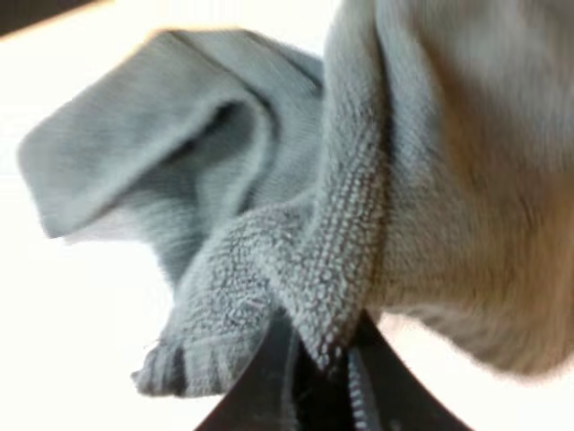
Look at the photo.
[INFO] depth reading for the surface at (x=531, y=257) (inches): 7
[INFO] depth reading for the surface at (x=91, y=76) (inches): 14
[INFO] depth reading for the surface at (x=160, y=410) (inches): 11
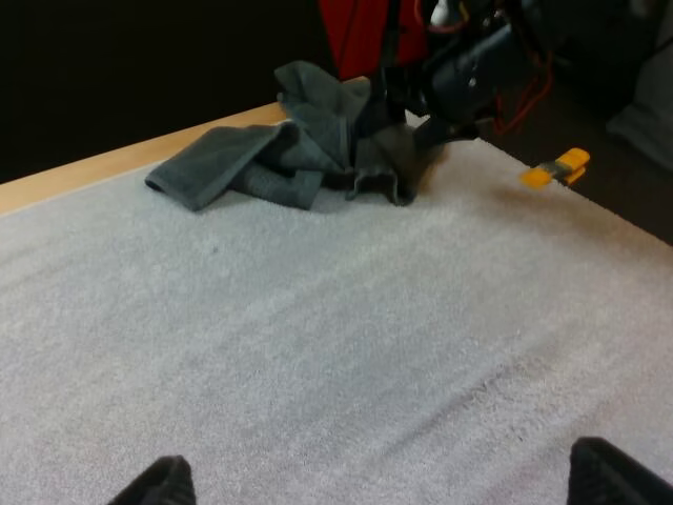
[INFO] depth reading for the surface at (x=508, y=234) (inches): 25
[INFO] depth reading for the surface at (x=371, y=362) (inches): 20
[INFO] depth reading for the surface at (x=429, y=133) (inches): 25
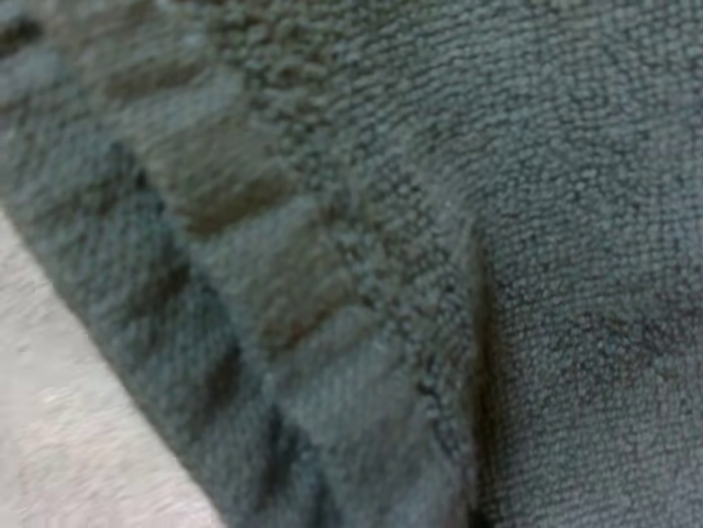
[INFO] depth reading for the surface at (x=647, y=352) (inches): 5
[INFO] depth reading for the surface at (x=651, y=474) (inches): 5
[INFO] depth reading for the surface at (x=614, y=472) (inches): 5
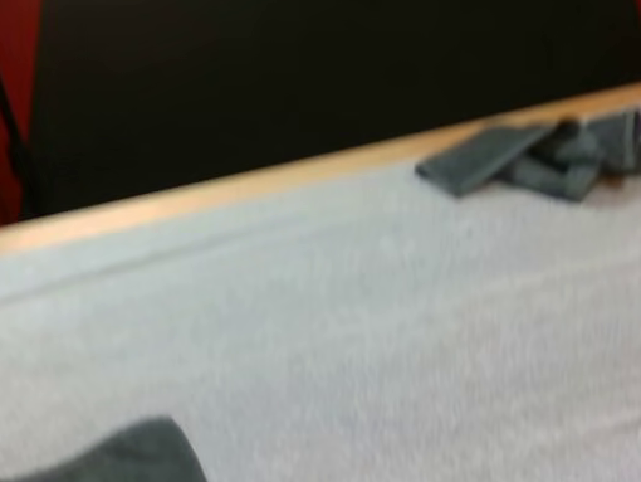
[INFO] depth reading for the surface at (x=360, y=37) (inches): 53
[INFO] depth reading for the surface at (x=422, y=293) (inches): 25
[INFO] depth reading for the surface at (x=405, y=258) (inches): 26
